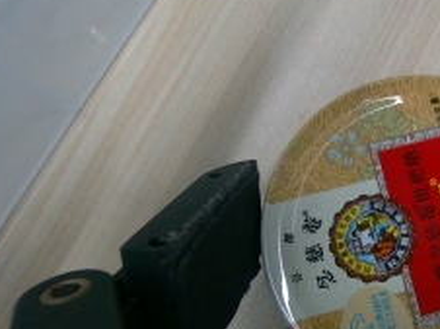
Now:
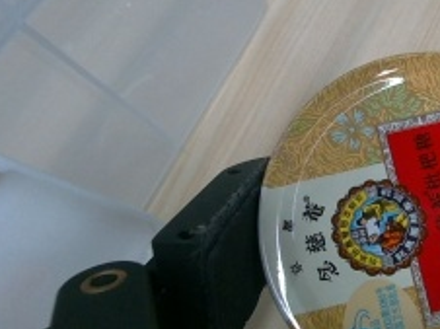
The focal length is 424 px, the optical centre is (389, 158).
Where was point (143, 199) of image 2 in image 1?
[22, 186]
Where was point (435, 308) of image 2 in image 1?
moved
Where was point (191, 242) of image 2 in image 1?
on the gripper
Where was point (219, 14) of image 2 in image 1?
out of view
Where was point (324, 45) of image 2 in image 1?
out of view
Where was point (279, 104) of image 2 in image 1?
[222, 49]
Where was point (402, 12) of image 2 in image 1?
out of view
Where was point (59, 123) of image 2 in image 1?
out of view
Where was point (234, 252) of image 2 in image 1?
on the gripper
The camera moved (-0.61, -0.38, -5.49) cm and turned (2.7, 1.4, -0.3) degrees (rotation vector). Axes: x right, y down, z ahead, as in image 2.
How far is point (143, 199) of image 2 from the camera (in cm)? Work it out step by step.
In image 1: (22, 186)
Lens distortion: too large to triangulate
Depth by eye: about 16.8 cm
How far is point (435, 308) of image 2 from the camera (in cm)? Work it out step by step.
In image 1: it moved, so can't triangulate
Depth by eye: about 7.7 cm
